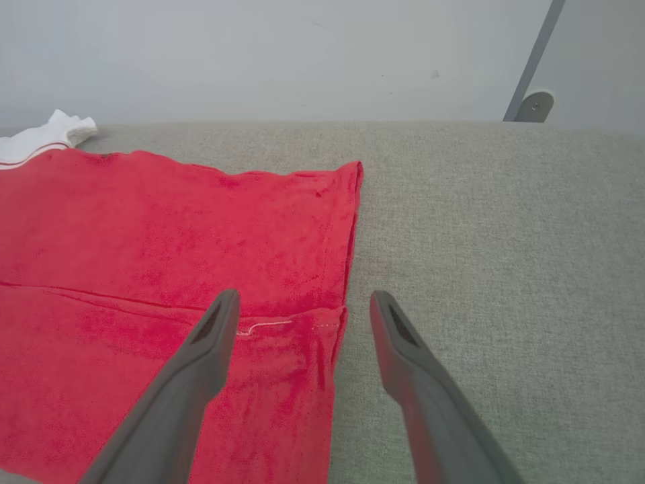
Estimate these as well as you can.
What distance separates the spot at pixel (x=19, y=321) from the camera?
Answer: 0.196 meters
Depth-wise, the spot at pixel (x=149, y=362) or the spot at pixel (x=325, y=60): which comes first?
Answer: the spot at pixel (x=149, y=362)
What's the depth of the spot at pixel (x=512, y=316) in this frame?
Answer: 0.197 meters
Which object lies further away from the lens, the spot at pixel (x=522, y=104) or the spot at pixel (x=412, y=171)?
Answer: the spot at pixel (x=522, y=104)
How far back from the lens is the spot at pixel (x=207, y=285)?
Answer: 0.212 meters
